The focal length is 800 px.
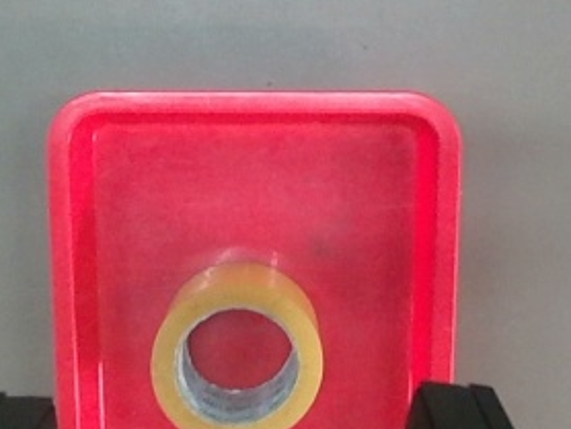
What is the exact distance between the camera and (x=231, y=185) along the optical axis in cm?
54.1

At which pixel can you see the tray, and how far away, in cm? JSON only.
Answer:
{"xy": [243, 111], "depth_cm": 51.0}

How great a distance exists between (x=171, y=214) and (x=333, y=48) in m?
0.16

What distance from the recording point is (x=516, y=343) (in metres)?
0.57

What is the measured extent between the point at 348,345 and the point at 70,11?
296 millimetres

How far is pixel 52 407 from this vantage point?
22.5cm

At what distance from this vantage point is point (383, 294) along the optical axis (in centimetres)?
55.8

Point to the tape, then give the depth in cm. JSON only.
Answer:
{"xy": [237, 376], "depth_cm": 57.1}

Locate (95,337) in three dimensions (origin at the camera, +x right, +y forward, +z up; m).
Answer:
(-0.132, 0.558, -0.084)

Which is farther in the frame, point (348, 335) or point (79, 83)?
point (348, 335)

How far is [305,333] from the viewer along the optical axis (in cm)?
51.5

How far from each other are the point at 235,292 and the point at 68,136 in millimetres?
145

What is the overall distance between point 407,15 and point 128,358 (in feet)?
1.00

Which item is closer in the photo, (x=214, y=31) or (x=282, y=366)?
(x=214, y=31)

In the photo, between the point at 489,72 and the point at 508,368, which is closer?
the point at 489,72

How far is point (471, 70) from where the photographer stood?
20.69 inches

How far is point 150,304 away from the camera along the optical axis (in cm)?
55.9

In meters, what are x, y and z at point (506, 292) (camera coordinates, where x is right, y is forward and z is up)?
(0.153, 0.558, -0.053)

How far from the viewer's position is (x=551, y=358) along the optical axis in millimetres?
568
